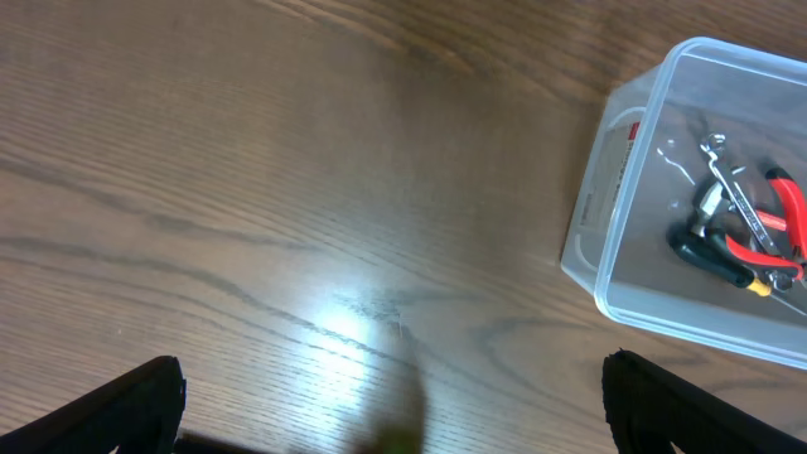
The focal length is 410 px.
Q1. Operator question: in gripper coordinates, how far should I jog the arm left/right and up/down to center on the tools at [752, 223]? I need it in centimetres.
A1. 30 centimetres to the right / 8 centimetres down.

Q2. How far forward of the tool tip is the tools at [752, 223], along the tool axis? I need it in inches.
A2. 10 inches.

